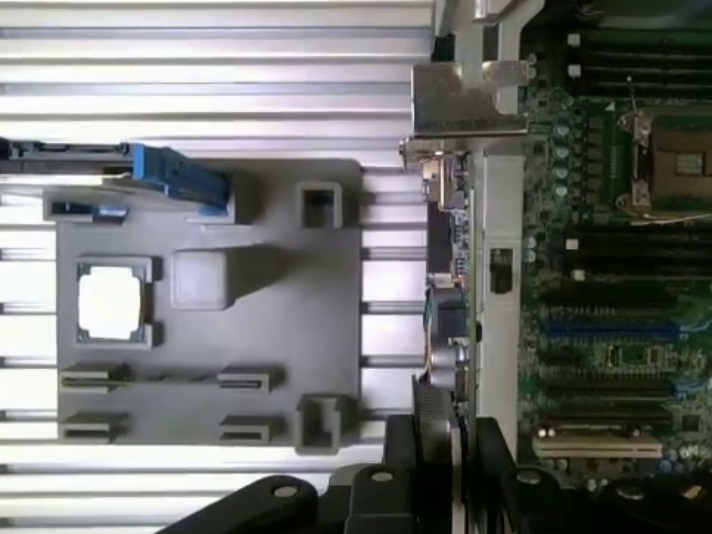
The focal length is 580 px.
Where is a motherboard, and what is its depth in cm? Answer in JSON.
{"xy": [696, 319], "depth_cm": 40.3}
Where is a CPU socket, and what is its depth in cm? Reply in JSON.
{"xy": [696, 154], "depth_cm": 39.9}
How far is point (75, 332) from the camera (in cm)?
40.5
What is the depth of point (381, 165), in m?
0.423
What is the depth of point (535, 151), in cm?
39.9
